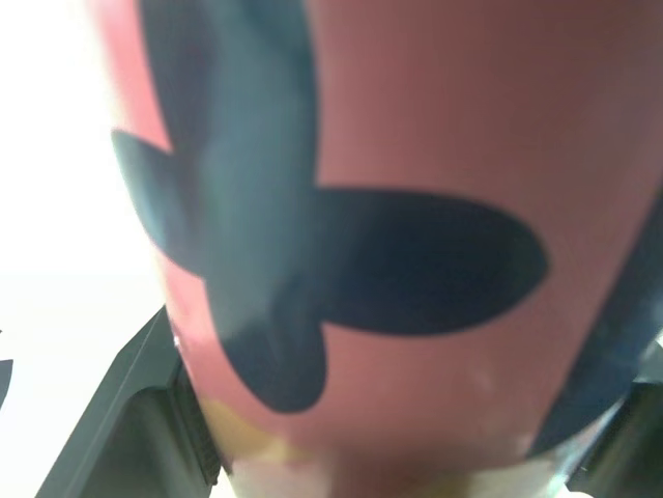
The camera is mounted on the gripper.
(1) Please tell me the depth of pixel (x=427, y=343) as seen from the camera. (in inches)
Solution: Roughly 2.5in.
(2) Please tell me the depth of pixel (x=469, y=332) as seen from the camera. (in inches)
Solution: Roughly 2.4in.
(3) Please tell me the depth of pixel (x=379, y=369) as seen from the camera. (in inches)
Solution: Roughly 2.7in.
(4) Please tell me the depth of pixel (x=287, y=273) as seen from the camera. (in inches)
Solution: Roughly 2.5in.
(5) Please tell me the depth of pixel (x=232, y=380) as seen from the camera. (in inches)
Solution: Roughly 3.0in.
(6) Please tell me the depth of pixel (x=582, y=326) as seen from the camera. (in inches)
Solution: Roughly 2.5in.
